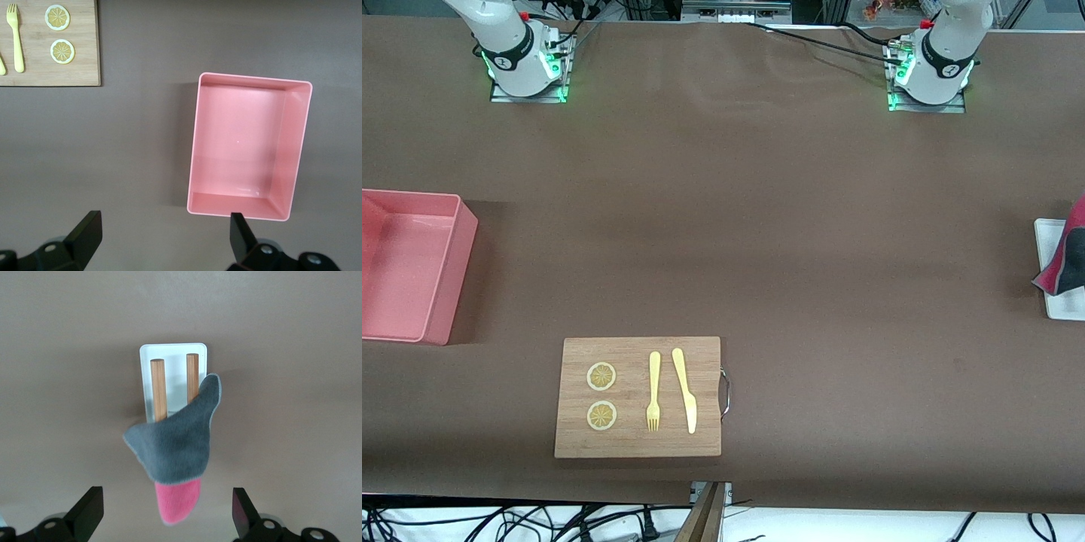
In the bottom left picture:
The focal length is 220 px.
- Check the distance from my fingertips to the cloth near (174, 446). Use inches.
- Looks like 4.1 in.
